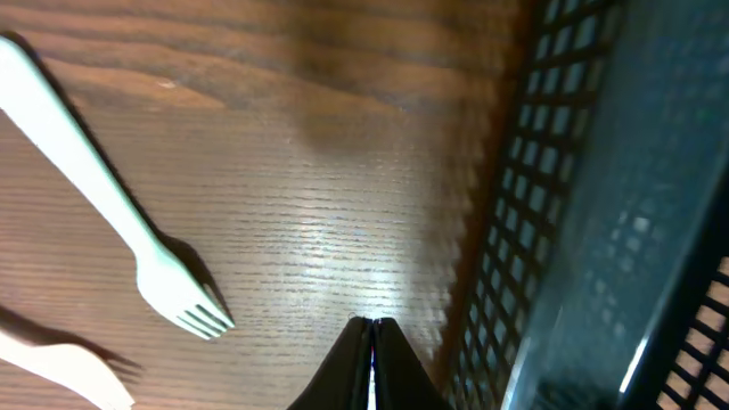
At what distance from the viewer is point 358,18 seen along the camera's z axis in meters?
0.151

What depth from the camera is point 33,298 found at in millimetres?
185

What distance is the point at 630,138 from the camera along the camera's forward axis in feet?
0.540

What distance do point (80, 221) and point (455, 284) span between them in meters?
0.184

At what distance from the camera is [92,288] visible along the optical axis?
184mm

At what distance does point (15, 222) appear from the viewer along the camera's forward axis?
0.173m

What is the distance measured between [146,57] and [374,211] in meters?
0.118

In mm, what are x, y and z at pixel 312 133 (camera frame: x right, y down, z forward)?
(-24, -32, 164)

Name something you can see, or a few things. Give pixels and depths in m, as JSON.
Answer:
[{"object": "white fork", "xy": [114, 216], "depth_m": 0.171}]

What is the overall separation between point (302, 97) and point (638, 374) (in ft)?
0.750

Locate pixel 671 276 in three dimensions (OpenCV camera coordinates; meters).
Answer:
(0.155, 0.036, 0.187)

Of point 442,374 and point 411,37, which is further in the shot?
point 442,374

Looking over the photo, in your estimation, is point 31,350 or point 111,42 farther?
point 31,350

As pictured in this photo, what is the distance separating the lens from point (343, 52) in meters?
0.155

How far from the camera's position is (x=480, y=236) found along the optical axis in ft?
0.590

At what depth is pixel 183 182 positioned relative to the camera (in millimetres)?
169

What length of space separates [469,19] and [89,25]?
0.156 meters
